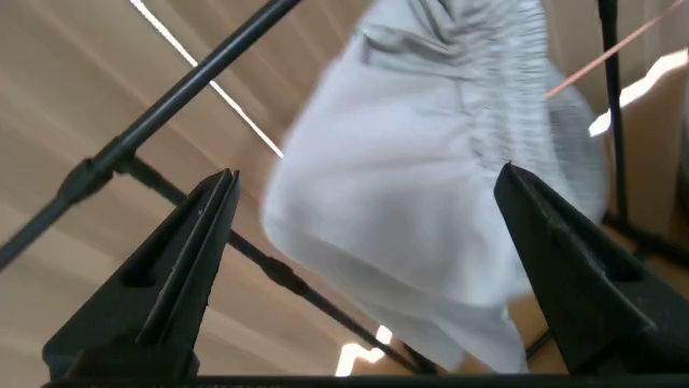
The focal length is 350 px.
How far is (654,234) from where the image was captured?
986 millimetres

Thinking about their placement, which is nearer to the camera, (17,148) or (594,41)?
(17,148)

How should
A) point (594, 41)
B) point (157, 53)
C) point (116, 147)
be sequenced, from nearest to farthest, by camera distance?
point (116, 147) < point (157, 53) < point (594, 41)

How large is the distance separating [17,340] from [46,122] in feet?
1.294

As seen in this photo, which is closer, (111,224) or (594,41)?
(111,224)

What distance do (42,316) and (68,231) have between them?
0.568 feet

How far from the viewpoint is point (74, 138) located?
51.8cm

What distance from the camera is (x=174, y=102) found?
1.252 ft

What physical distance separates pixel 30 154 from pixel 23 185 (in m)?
0.051

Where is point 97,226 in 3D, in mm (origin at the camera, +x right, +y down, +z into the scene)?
(-407, 57, 581)

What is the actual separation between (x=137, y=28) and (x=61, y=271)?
0.420 metres

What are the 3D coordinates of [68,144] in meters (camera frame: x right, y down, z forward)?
(-0.406, -0.072, 0.517)

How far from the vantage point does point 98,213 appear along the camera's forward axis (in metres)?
0.572

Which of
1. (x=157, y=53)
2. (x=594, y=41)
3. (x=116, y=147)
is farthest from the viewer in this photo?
(x=594, y=41)

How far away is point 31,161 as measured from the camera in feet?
1.652

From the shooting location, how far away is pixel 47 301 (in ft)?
1.958

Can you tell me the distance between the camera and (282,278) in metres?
0.554

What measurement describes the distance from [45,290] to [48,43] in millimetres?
402

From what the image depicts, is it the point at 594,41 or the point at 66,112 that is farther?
the point at 594,41

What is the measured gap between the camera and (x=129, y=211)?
0.594 metres

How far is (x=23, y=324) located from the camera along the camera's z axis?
1.945 feet

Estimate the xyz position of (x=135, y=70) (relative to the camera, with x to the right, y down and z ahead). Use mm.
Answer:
(-305, -181, 515)

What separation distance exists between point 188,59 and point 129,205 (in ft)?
0.862
